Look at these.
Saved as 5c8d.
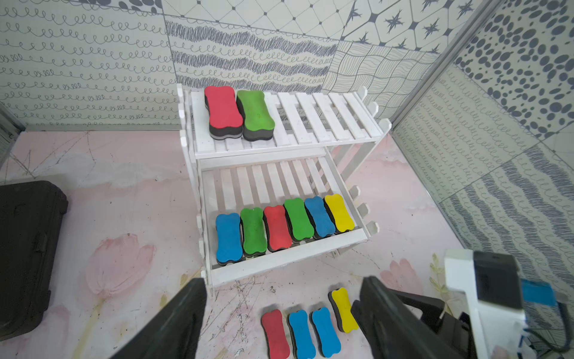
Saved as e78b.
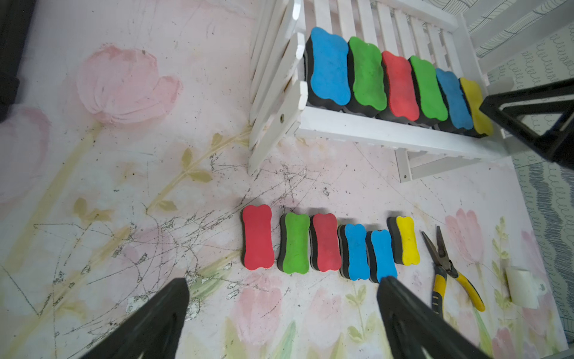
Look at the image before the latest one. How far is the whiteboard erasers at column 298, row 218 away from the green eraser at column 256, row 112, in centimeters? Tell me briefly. Roughly 18.5 cm in a straight line.
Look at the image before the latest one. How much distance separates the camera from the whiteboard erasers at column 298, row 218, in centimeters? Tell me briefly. Maybe 35.0 cm.
